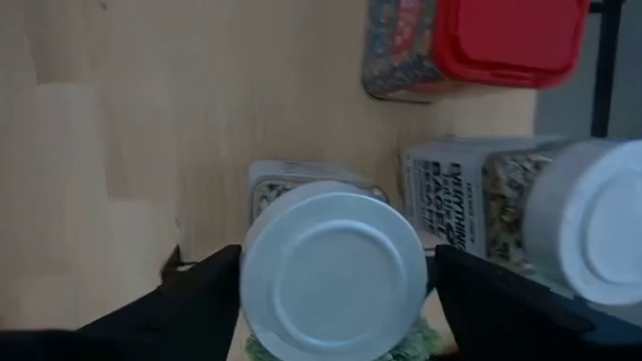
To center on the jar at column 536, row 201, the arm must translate right.
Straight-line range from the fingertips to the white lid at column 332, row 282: 0.9in.
